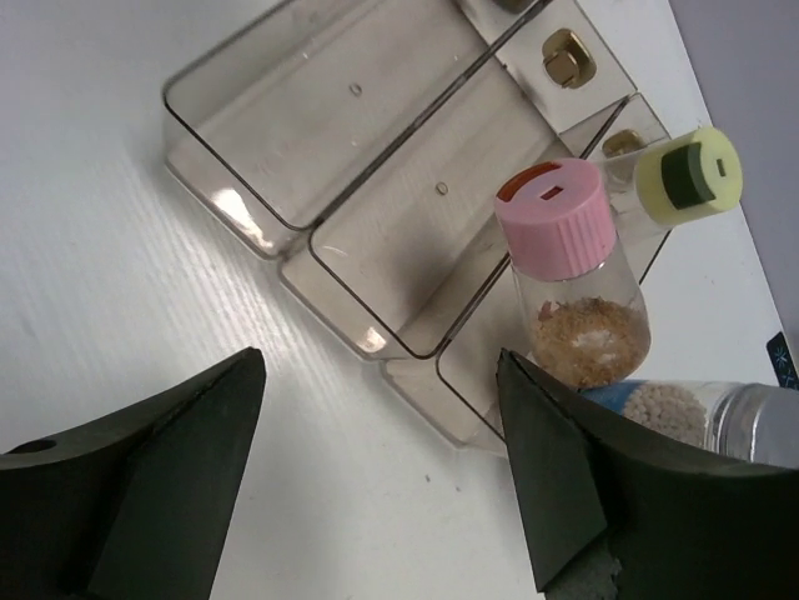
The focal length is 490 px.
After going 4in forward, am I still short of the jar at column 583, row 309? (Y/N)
N.

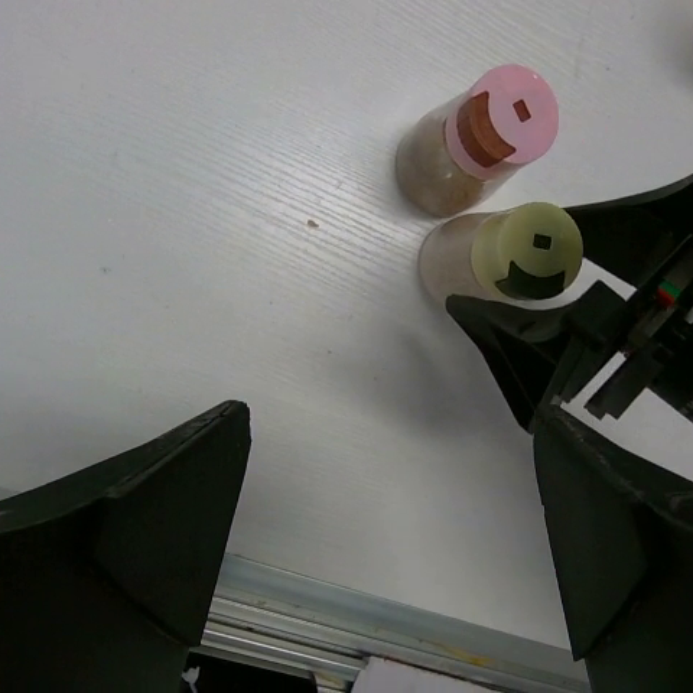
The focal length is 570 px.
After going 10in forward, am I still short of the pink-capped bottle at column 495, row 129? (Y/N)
N.

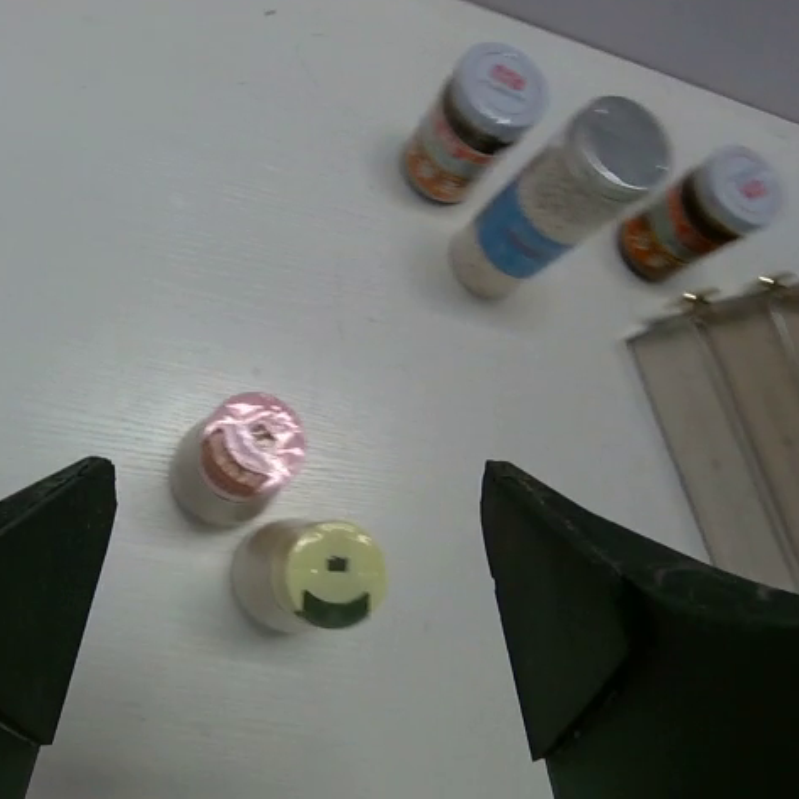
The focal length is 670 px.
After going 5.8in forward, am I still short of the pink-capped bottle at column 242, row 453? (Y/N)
N.

